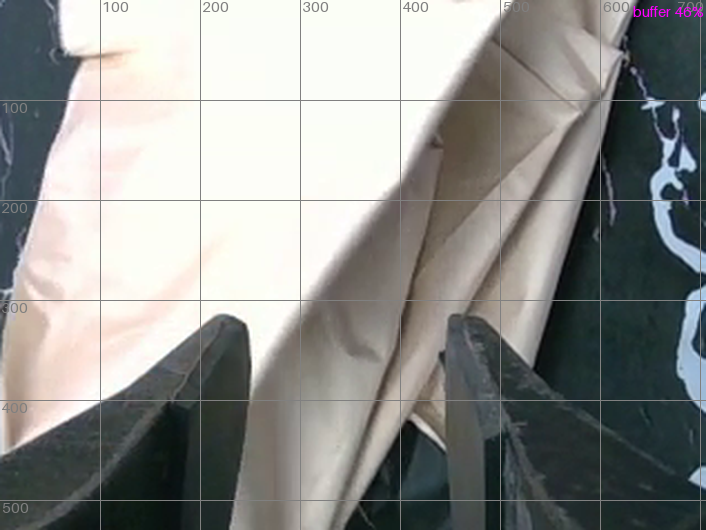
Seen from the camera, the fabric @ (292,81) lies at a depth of 0.228m.
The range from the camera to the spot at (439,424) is 0.264m.
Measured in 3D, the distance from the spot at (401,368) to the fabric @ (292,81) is 0.076m.
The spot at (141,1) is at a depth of 0.262m.
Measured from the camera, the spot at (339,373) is 0.233m away.
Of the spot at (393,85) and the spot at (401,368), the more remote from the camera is the spot at (401,368).
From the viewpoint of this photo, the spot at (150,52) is 0.261m away.
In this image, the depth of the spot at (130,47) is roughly 0.265m.
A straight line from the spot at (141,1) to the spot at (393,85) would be 0.092m long.
